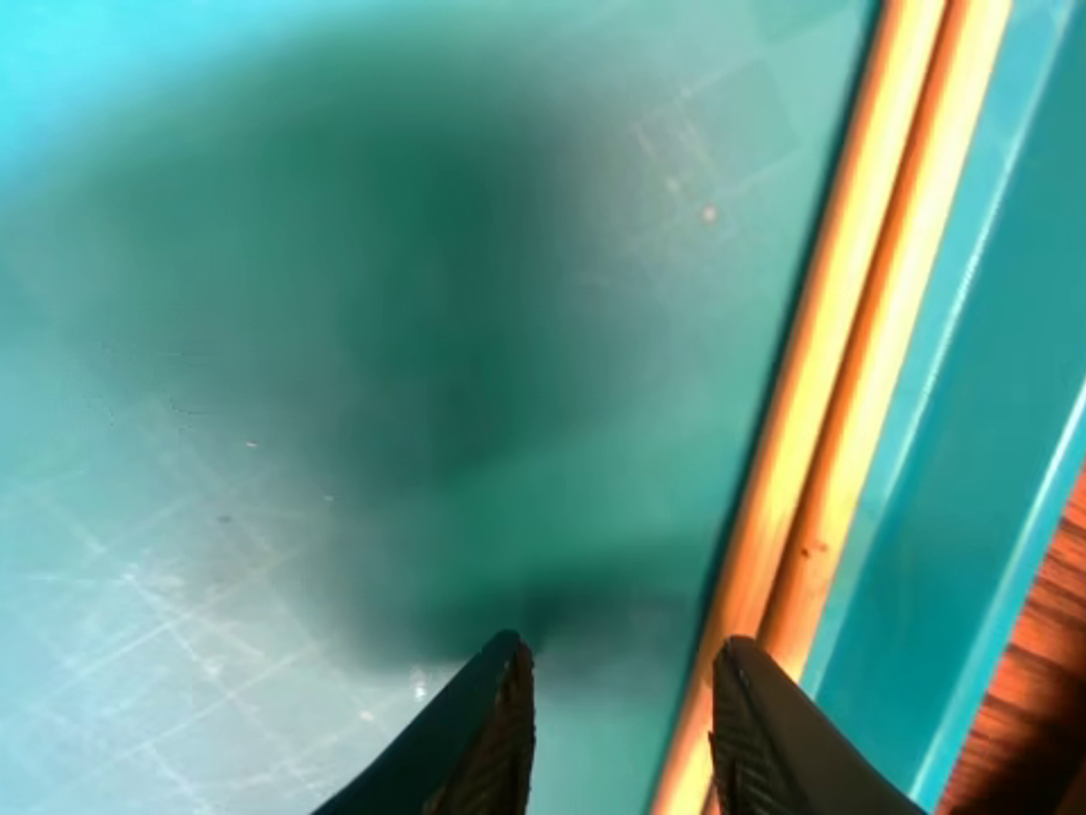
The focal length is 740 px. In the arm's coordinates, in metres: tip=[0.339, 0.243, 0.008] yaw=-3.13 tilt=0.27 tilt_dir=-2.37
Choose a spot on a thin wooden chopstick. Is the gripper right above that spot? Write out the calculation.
Thin wooden chopstick: at (890, 89)
Going straight down, the gripper lands at: (601, 622)
Offset right in the image ≈ 0.037 m
Offset up in the image ≈ 0.074 m
Image right, in the arm's axes = (cos(yaw), sin(yaw)) = (cos(-3.13), sin(-3.13)) = (-1.000, -0.012)
Image up, in the arm's axes = (-sin(yaw), cos(yaw)) = (0.012, -1.000)
Move = offset right × image right + offset up × image up = 0.037 × (-1.000, -0.012) + 0.074 × (0.012, -1.000) = (-0.036, -0.074) m
Target = tip + move = (0.339, 0.243) + (-0.036, -0.074) = (0.303, 0.169) m
Length of the move = √((-0.036)² + (-0.074)²) = 0.082 m
Lined up (within 0.02 m)? 0.082 ≥ 0.02, so no
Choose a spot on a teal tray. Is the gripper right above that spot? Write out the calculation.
Teal tray: at (351, 252)
Going straight down, the gripper lands at: (601, 622)
Offset right in the image ≈ -0.031 m
Offset up in the image ≈ 0.053 m
Image right, in the arm's axes = (cos(yaw), sin(yaw)) = (cos(-3.13), sin(-3.13)) = (-1.000, -0.012)
Image up, in the arm's axes = (-sin(yaw), cos(yaw)) = (0.012, -1.000)
Move = offset right × image right + offset up × image up = -0.031 × (-1.000, -0.012) + 0.053 × (0.012, -1.000) = (0.032, -0.053) m
Target = tip + move = (0.339, 0.243) + (0.032, -0.053) = (0.371, 0.190) m
Length of the move = √(0.032² + (-0.053)²) = 0.062 m
Lined up (within 0.02 m)? 0.062 ≥ 0.02, so no
